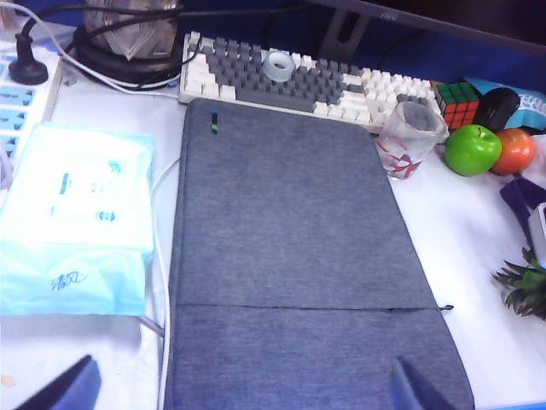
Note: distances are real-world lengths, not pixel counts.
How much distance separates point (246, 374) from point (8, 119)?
351mm

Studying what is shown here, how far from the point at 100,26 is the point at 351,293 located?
0.464 metres

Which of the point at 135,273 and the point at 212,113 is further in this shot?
the point at 212,113

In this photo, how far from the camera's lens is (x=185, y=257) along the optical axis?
36.2 cm

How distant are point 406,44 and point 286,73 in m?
0.270

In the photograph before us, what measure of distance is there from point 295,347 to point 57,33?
555 millimetres

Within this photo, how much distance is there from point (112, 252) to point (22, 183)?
0.338 ft

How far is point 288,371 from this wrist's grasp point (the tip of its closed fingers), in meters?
0.243

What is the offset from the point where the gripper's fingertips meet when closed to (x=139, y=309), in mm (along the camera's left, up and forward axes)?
(103, -44, 214)

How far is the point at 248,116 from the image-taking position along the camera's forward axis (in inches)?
21.07

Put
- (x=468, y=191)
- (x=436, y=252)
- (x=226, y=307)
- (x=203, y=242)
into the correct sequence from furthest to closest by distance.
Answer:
(x=468, y=191)
(x=436, y=252)
(x=203, y=242)
(x=226, y=307)

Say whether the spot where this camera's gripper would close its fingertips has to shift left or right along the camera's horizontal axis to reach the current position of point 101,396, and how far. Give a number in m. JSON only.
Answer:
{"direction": "left", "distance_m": 0.124}

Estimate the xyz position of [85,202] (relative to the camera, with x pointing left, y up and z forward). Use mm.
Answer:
(170, 4, 339)

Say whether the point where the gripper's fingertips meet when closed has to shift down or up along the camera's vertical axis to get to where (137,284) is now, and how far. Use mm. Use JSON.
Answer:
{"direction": "down", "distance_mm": 24}

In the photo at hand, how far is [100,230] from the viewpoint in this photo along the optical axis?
0.324 metres

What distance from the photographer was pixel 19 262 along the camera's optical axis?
28.8 cm

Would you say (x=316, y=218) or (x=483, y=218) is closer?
(x=316, y=218)

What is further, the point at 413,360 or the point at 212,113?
the point at 212,113

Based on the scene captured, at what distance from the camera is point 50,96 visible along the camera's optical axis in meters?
0.454

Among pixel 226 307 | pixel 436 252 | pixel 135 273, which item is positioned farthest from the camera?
pixel 436 252

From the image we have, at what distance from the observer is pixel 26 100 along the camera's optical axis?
0.425 meters

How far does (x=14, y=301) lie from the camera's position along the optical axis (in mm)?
284

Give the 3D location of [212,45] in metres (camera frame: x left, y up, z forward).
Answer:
(0.105, 0.246, 0.596)

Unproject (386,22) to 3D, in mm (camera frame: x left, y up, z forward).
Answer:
(-183, 315, 668)

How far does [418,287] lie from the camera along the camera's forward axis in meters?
0.418

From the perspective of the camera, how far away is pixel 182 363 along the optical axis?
298mm

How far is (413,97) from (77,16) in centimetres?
54.9
